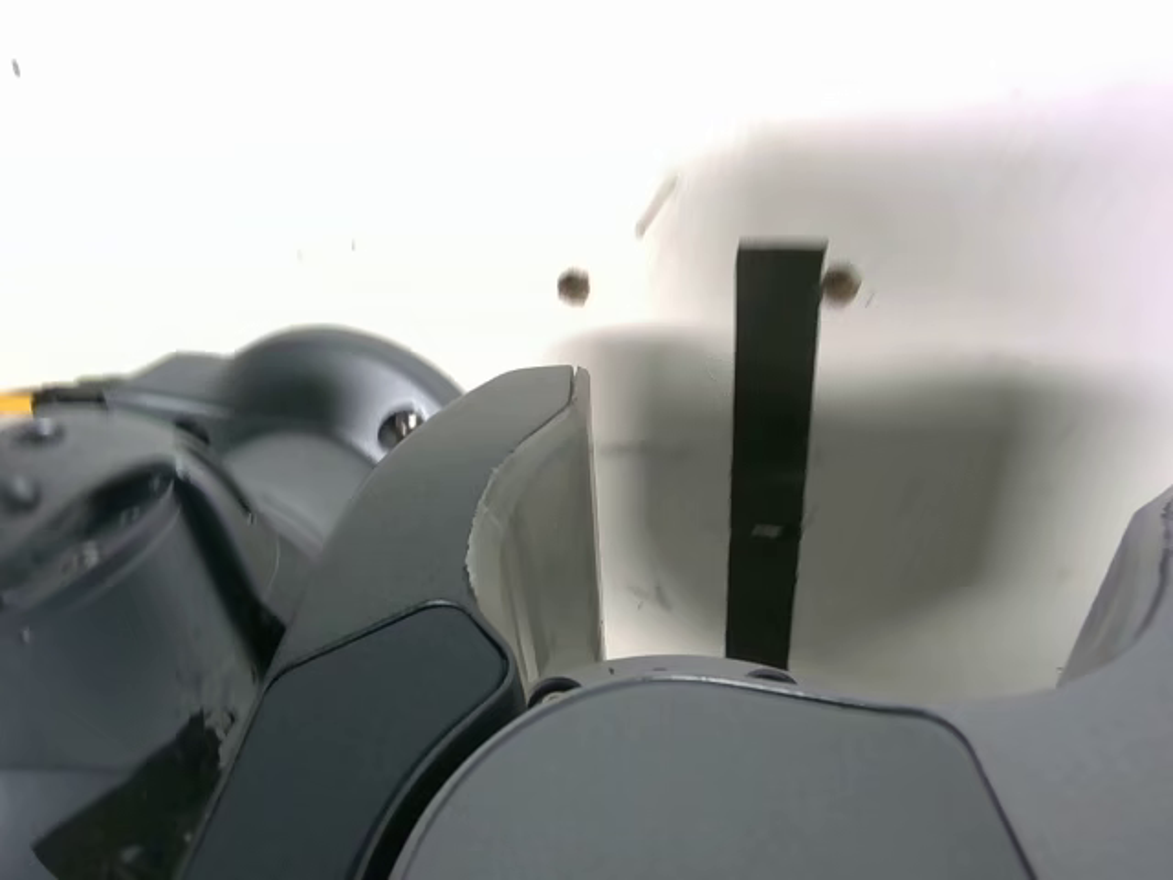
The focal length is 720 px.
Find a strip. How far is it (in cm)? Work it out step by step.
Pixel: (776, 440)
Edge pixels: (731, 450), (808, 456)
Size in pixels = √((808 - 731)² + (456 - 450)²) = 77 px
True size ≈ 2.0 cm
Depth = focal length · true size / size in pixels = 720 · 2.0 / 77 = 18.7 cm
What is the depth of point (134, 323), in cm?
22.1
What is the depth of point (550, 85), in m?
0.161
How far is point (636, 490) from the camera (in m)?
0.208
